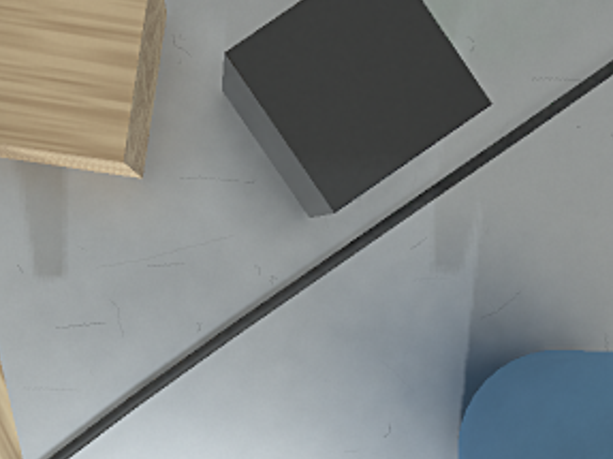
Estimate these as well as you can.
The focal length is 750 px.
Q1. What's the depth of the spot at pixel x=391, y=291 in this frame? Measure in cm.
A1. approximately 23.3 cm

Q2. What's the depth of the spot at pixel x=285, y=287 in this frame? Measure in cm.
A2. approximately 22.7 cm

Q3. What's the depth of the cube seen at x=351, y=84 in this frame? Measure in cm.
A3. approximately 18.4 cm

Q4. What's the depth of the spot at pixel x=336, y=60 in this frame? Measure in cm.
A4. approximately 18.3 cm

